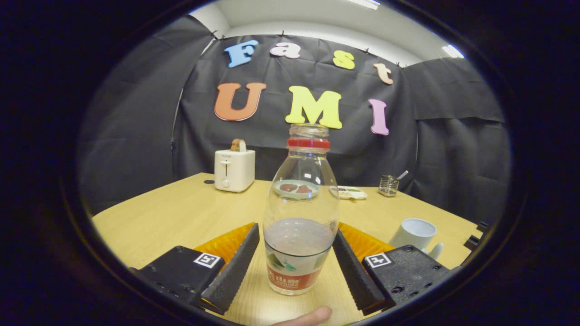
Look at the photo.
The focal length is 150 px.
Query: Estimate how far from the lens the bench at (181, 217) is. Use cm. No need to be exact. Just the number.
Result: 26
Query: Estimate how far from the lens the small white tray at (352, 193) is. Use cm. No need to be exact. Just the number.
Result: 59
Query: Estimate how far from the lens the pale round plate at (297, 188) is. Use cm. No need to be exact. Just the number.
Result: 10
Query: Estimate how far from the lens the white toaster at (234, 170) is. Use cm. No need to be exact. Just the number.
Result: 49
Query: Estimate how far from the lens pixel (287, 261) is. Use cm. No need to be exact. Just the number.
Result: 10
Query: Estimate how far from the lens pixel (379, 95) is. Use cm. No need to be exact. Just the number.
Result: 86
